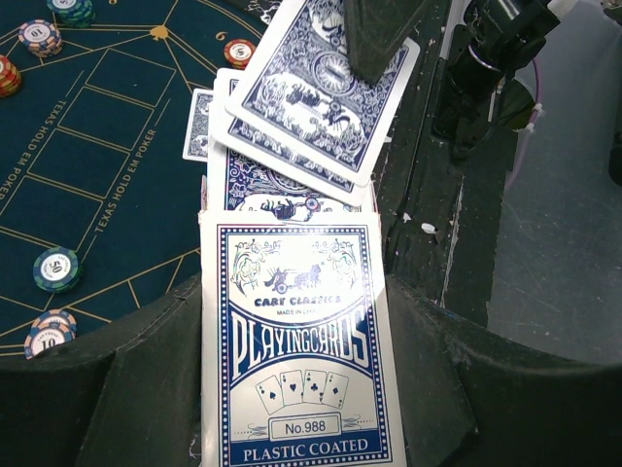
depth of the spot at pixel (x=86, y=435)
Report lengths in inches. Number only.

2.5

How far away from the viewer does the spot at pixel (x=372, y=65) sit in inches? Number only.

6.2

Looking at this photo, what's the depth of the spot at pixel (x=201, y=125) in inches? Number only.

17.5

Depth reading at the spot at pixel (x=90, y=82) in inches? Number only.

17.6

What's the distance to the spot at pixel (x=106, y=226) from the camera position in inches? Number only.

15.6

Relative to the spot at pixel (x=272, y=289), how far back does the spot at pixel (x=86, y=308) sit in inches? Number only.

9.4

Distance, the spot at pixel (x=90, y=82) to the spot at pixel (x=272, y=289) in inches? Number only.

17.7

